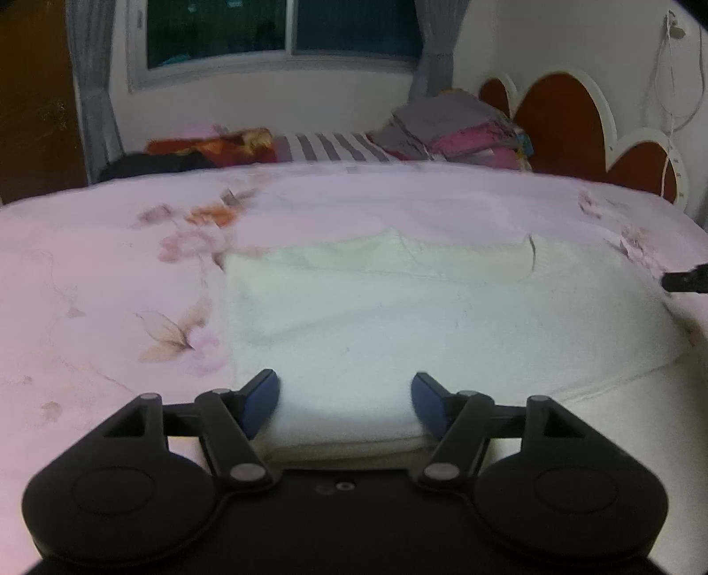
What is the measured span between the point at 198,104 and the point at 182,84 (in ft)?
0.522

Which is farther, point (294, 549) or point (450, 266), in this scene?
point (450, 266)

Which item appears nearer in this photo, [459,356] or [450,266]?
[459,356]

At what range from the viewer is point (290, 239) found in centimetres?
26.3

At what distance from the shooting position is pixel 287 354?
0.175 m

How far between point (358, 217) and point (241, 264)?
122mm

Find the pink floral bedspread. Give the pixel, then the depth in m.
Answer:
(110, 274), 0.214 m

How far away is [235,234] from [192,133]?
163.9cm

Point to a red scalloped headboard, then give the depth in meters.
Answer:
[562,119], 1.069 meters

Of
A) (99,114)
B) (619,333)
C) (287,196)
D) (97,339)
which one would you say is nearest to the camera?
(97,339)

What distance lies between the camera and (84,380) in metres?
0.143

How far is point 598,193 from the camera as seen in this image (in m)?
0.498

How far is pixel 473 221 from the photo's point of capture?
1.035 feet

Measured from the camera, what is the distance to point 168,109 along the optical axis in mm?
1342

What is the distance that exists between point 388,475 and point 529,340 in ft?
0.575

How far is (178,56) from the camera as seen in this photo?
3.982 feet

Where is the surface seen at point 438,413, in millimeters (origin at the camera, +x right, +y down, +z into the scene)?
(33, 41, 112)

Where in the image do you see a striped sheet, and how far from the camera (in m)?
(336,147), 1.422 m

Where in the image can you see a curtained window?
(283,31)

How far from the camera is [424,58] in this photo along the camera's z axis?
1.430 meters

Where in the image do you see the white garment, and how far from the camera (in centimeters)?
(398,319), 20.1 centimeters

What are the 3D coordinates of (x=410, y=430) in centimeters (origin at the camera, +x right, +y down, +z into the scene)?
(3.0, 6.1, 14.5)
